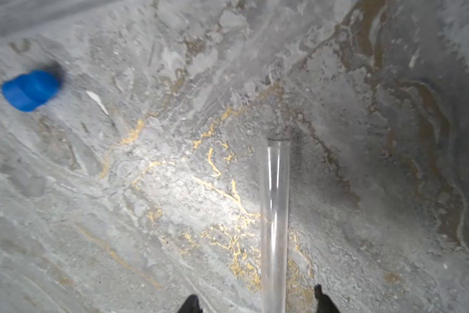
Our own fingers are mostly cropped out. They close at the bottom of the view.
<question>How much should the hand move up or down, in its own frame, to line up with the bare tube at (x=276, y=149)?</question>
<answer>Up by 40 mm</answer>
<question>Teleop check — nudging the hand 140 mm forward, would it still be short of the bare tube at (x=276, y=149)? True or false?</question>
<answer>False</answer>
<question>How far must the arm move sideways so the gripper is aligned with the small blue plastic stopper at (x=27, y=90)?</question>
<answer>Left by 115 mm</answer>
<question>How far up or down in the gripper frame must the TCP shift to be aligned with the small blue plastic stopper at (x=27, y=90)?</question>
<answer>Up by 67 mm</answer>
<question>Which direction and how far sideways to align the fingertips with the bare tube at (x=276, y=149)?</question>
<answer>Right by 6 mm</answer>
<question>Checking: how far is the small blue plastic stopper at (x=27, y=90) from my camera right now?</question>
<answer>About 120 mm</answer>
